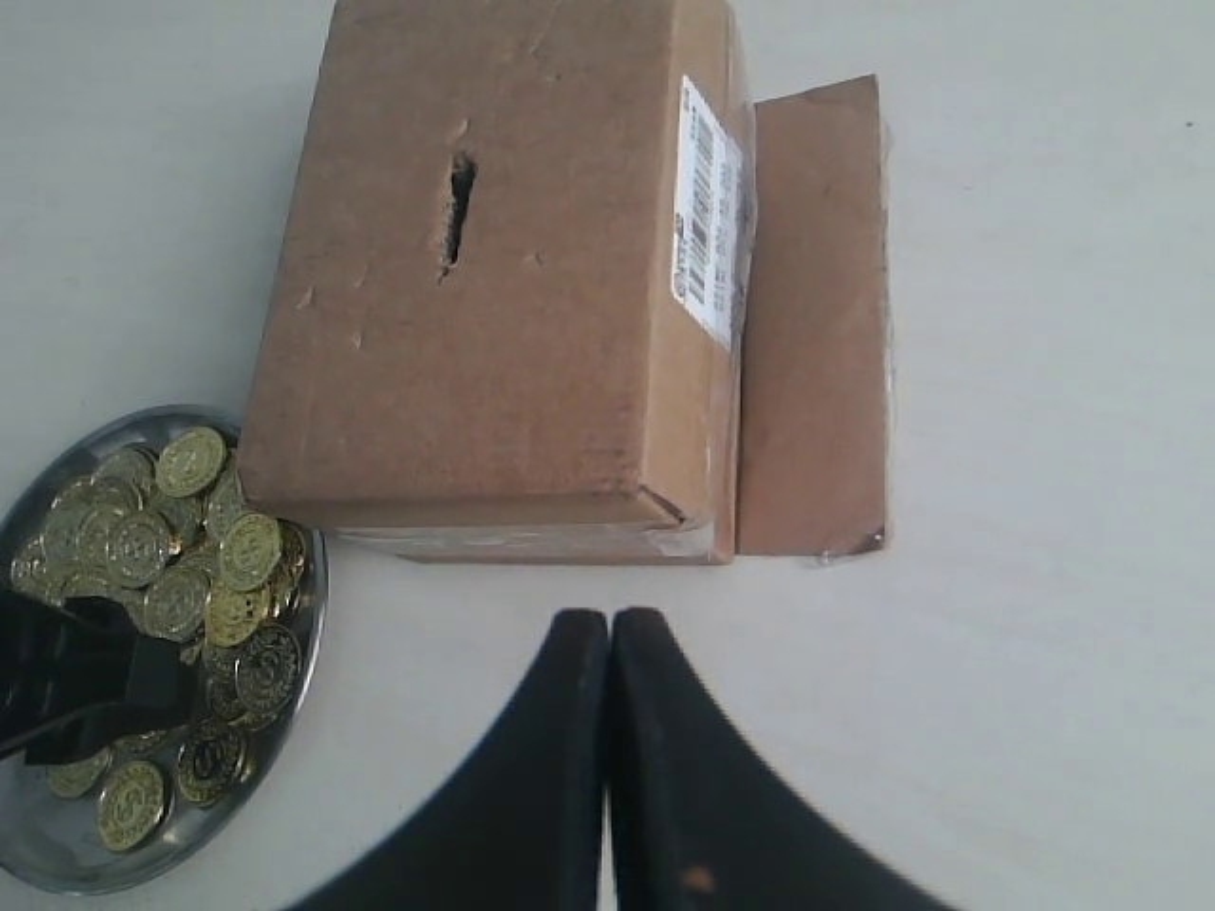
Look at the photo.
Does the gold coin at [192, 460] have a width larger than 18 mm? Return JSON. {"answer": true}
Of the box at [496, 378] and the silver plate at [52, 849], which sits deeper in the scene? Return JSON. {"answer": "silver plate"}
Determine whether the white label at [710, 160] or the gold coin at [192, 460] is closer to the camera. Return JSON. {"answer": "white label"}
